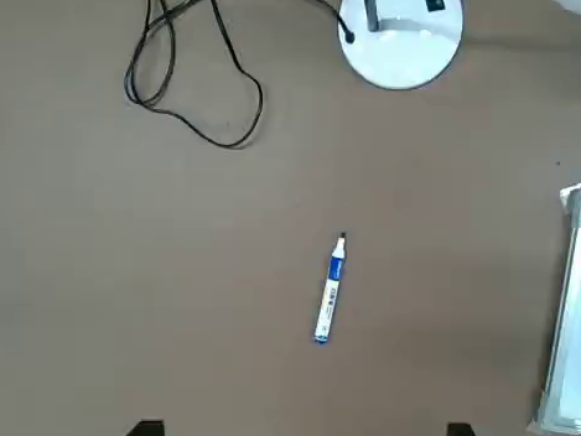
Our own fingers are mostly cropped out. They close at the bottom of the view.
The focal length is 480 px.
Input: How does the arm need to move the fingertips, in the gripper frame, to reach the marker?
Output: Right 0 inches, up 1 inch, forward 17 inches
